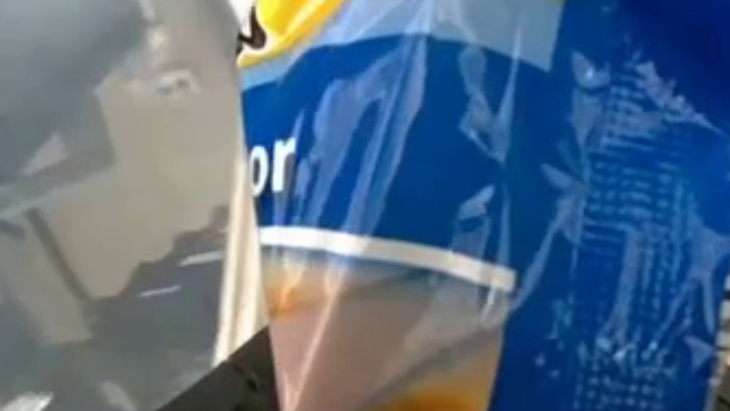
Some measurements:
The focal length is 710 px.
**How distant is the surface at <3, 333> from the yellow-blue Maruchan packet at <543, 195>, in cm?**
18.7 centimeters

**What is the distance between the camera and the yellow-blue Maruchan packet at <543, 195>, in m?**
0.058 meters

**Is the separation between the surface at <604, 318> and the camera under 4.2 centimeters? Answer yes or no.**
no

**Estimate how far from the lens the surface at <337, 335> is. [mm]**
61 millimeters

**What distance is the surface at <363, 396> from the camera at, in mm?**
61 millimeters

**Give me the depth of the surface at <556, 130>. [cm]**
5.8 centimeters

